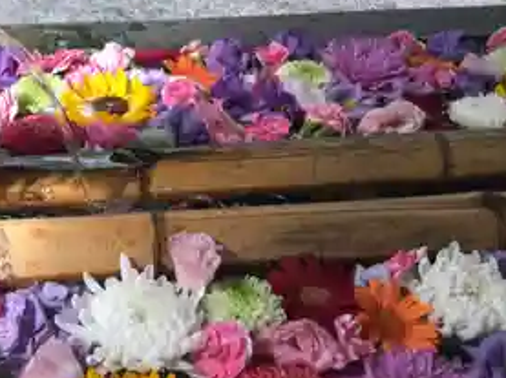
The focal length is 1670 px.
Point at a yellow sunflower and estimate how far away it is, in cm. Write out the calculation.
Pixel: (108, 99)
Opposite edges: (61, 99), (154, 99)
Span in pixels = 154 - 61 = 93 px
Real span: about 8.8 cm
Distance from the camera = focal length * real span / span in pixels = 1670 * 8.8 / 93 = 158.0 cm
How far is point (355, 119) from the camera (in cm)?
158.3
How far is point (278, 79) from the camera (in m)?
1.63
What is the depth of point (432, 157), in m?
1.45
